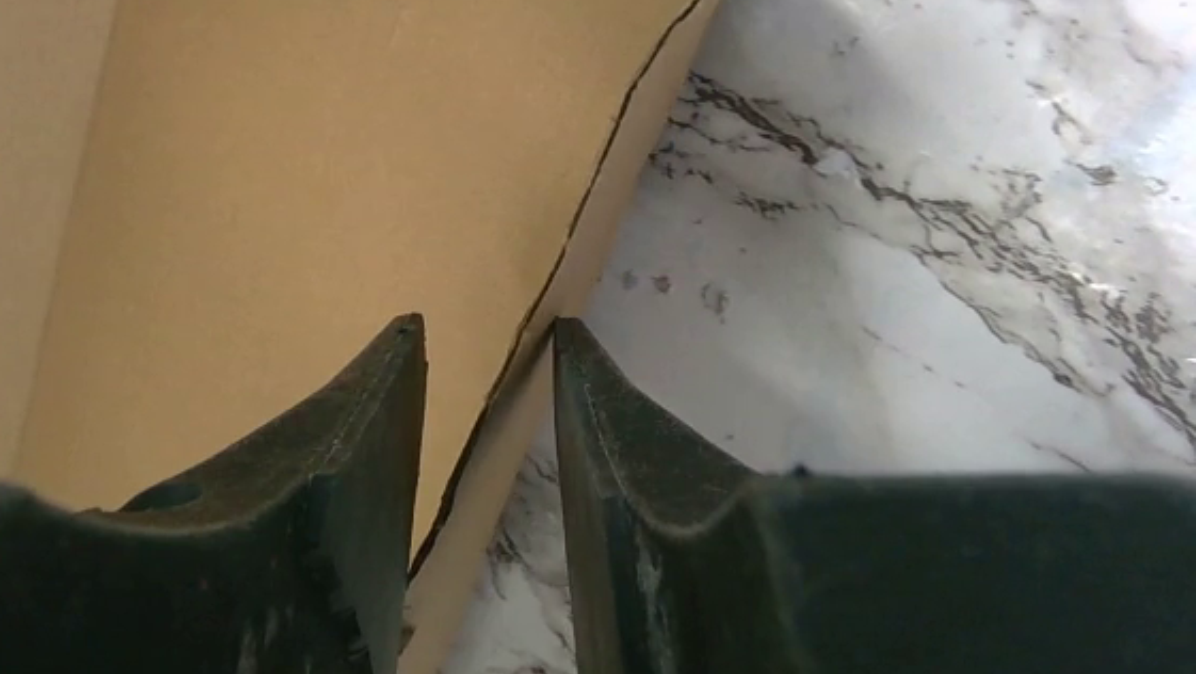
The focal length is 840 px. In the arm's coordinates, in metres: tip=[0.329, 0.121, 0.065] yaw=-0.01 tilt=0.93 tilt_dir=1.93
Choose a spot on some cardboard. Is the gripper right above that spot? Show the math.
Cardboard: pixel (269, 73)
Going straight down, the gripper lands at: (578, 310)
Gap right in the image ≈ -0.086 m
Gap up in the image ≈ 0.059 m
Image right, in the arm's axes = (cos(yaw), sin(yaw)) = (cos(-0.01), sin(-0.01)) = (1.000, -0.010)
Image up, in the arm's axes = (-sin(yaw), cos(yaw)) = (0.010, 1.000)
Move = gap right × image right + gap up × image up = -0.086 × (1.000, -0.010) + 0.059 × (0.010, 1.000) = (-0.085, 0.060) m
Target = tip + move = (0.329, 0.121) + (-0.085, 0.060) = (0.244, 0.181) m
Distance to move = √((-0.085)² + 0.060²) = 0.104 m
Lined up (within 0.02 m)? 0.104 ≥ 0.02, so no
